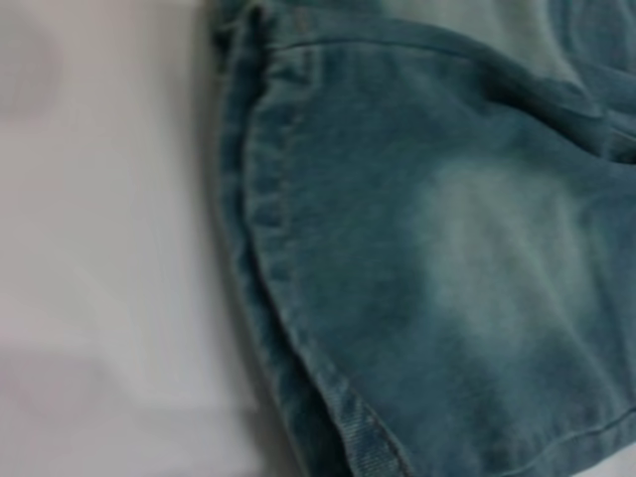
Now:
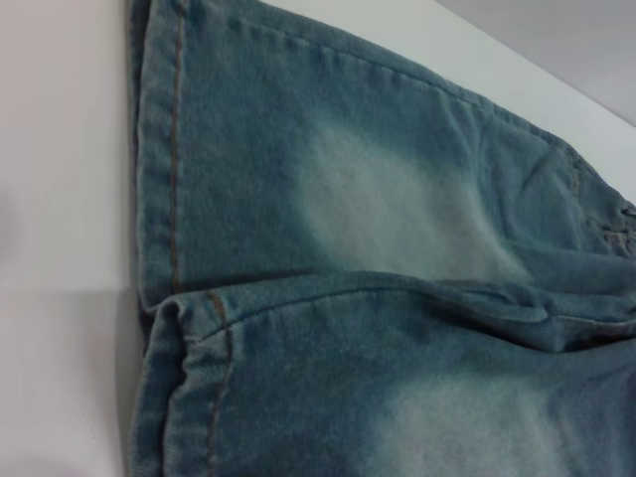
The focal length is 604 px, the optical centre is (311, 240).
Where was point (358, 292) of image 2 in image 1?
[428, 50]
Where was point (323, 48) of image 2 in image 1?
out of view
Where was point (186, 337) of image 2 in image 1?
[268, 45]
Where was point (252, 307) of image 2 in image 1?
[331, 34]
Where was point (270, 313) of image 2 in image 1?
[347, 46]
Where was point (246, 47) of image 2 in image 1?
out of view
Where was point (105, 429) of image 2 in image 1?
[184, 139]
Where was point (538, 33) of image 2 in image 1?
out of view
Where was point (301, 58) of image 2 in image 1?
out of view
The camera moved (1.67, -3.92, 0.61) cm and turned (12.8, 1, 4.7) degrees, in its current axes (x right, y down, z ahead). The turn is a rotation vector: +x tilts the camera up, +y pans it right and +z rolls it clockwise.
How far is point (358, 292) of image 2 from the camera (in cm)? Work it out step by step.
Match in image 1: (428, 50)
Lens distortion: small
With the camera's turn undone = (428, 50) rotated by (-12.8, -1, -4.7) degrees = (402, 183)
Shift in y = 183 − 292 = -109 px
Pixels from centre = 183 − 240 = -57 px
Depth = (focal length × move down − pixels from centre × move ahead) / shift = (604 × (-3.92) − (-57) × 0.61) / (-109) = (-2367.68 − (-34.77)) / (-109) = -2332.91 / (-109) = 21.4 cm
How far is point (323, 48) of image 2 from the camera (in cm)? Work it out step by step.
Match in image 1: out of view, so can't triangulate
Depth ≈ 30.6 cm
